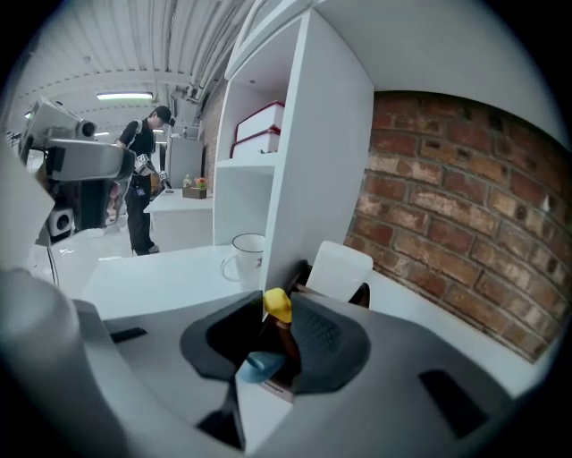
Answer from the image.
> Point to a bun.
Not in frame.
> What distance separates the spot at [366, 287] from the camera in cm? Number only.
15.3
